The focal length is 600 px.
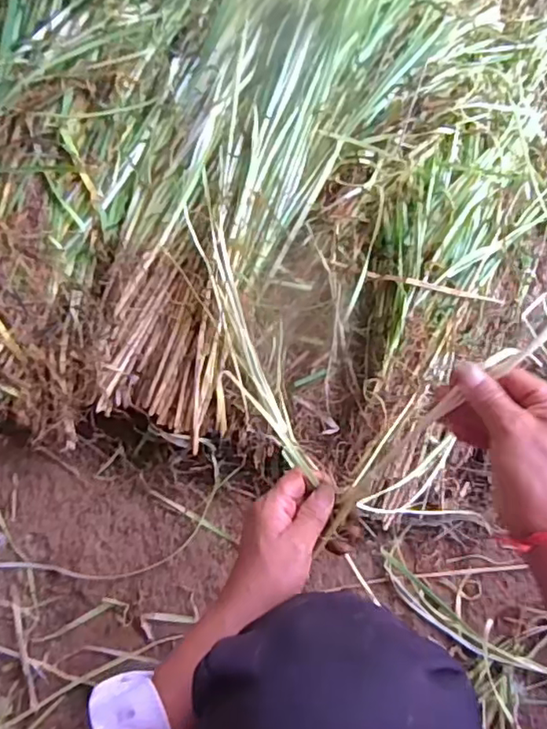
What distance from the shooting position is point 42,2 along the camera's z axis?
697 mm

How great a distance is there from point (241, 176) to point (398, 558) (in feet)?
1.497

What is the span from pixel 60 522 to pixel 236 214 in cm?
40.6

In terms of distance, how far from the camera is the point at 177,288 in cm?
65.5

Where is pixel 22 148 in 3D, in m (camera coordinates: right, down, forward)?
(-0.254, -0.222, 0.644)

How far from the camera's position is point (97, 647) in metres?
0.681

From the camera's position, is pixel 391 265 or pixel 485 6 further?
pixel 485 6

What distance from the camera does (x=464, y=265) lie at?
635mm

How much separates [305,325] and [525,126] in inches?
13.83

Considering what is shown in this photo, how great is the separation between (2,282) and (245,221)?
25.2 centimetres

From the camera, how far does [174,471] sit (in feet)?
2.293

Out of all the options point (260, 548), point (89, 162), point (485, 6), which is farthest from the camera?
point (485, 6)

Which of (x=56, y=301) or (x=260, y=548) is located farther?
(x=56, y=301)

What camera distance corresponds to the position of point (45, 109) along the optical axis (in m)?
0.650

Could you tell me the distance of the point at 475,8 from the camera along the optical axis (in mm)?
704

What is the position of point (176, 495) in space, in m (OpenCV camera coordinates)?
(-0.109, 0.152, 0.701)

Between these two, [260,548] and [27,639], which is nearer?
[260,548]

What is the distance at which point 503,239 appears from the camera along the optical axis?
2.109 ft

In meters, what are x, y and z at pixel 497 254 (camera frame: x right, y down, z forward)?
(0.252, -0.123, 0.645)

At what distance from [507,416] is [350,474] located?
0.300m

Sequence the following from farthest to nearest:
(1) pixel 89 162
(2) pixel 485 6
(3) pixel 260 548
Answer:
(2) pixel 485 6, (1) pixel 89 162, (3) pixel 260 548

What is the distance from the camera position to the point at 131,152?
662 millimetres

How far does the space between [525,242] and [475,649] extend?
464 millimetres
